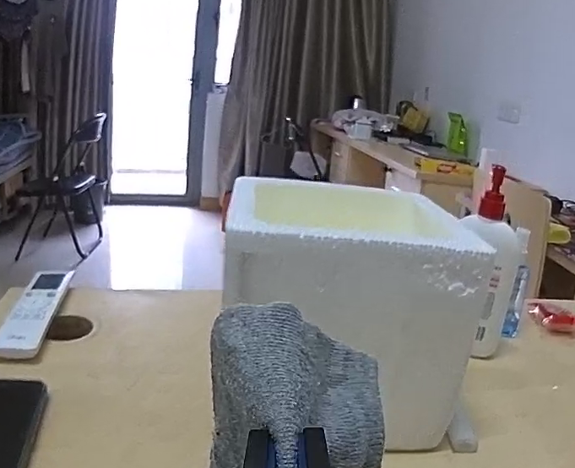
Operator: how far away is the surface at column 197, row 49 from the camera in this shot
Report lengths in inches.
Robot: About 140.8 in from the camera.
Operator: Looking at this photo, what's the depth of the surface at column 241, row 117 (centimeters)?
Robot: The depth is 357.4 cm.
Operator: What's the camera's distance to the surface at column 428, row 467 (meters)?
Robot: The camera is 0.338 m from the surface at column 428, row 467.
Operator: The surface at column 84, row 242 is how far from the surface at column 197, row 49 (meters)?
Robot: Just about 1.632 m.
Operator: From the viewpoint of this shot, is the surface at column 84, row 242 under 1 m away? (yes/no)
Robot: No
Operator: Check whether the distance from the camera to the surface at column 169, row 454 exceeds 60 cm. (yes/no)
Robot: No
